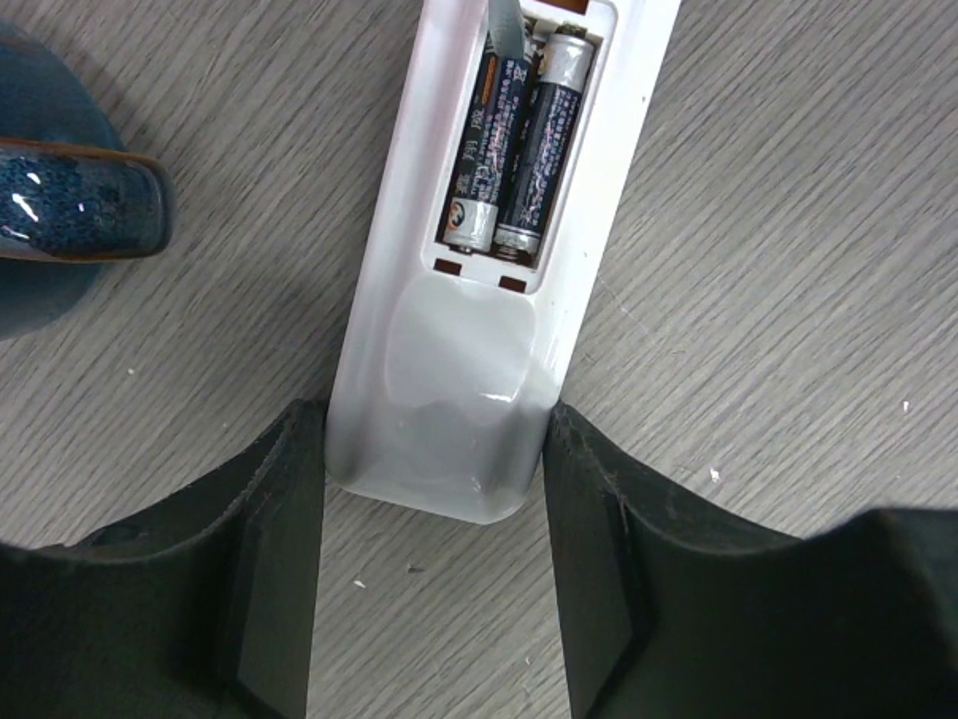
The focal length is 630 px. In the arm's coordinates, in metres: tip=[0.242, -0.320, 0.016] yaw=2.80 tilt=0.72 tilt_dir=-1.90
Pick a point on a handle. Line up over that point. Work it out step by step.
Handle: pixel (43, 202)
Spot straight below the gripper: (437, 417)
Gap right in the picture ~ -0.047 m
Gap up in the picture ~ 0.046 m
Picture right, in the arm's axes = (cos(yaw), sin(yaw)) = (cos(2.80), sin(2.80)) = (-0.942, 0.335)
Picture up, in the arm's axes = (-sin(yaw), cos(yaw)) = (-0.335, -0.942)
Move = gap right * picture right + gap up * picture up = -0.047 * (-0.942, 0.335) + 0.046 * (-0.335, -0.942) = (0.029, -0.059) m
Target = tip + move = (0.242, -0.320) + (0.029, -0.059) = (0.271, -0.379) m
Distance to move = sqrt(0.029**2 + (-0.059)**2) = 0.066 m
Already lined up (within 0.02 m)? 0.066 >= 0.02, so no
